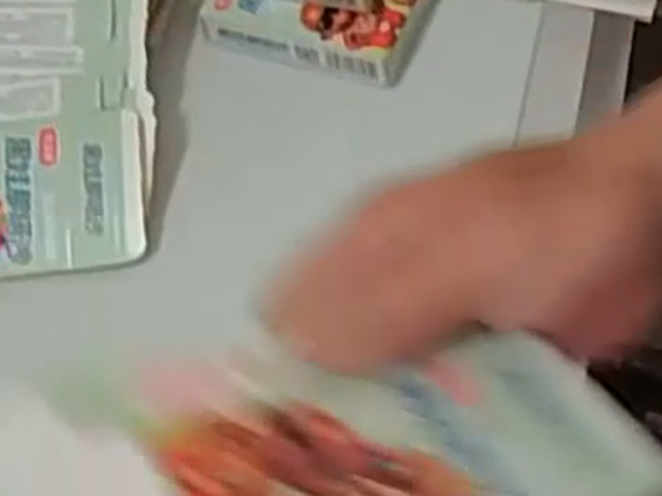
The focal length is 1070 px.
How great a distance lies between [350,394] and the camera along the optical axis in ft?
0.859

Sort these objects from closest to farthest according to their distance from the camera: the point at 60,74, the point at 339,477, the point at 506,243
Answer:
the point at 339,477 → the point at 506,243 → the point at 60,74

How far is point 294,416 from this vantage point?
250 millimetres

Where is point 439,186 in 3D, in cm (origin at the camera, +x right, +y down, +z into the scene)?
(3.0, -1.7, 29.1)

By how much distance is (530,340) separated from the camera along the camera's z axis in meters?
0.289

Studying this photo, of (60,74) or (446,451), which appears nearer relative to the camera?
(446,451)

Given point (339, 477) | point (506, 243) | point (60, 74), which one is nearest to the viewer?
point (339, 477)

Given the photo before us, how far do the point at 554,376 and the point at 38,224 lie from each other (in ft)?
0.803

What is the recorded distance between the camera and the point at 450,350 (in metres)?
0.284

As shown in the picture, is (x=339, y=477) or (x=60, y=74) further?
(x=60, y=74)

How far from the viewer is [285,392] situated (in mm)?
256

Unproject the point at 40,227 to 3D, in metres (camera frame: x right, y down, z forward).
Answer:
(-0.115, -0.009, 0.449)

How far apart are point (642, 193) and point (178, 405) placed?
0.136 m

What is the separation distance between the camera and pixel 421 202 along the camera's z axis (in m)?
0.288

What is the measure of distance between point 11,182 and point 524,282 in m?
0.254

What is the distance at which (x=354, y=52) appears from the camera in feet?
1.540

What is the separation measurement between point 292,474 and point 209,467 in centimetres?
1.8

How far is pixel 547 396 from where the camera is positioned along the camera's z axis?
280 mm

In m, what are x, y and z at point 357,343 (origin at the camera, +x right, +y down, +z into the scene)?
(0.007, 0.024, 0.275)

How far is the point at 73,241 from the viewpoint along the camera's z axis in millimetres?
446

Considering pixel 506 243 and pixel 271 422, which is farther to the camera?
pixel 506 243

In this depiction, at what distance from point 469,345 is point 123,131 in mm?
220
